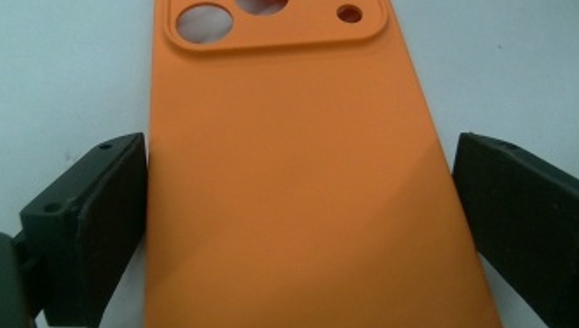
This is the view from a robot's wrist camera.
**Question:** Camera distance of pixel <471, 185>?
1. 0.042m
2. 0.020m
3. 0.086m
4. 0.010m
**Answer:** 3

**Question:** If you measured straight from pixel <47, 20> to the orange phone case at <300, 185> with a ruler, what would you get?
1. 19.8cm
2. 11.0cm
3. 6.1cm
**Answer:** 2

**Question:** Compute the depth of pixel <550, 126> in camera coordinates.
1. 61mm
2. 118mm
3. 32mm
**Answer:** 2

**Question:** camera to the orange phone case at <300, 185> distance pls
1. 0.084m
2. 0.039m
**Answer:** 1

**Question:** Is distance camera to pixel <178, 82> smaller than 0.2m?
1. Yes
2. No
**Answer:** 1

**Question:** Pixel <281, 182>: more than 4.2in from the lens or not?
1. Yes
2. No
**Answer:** 2

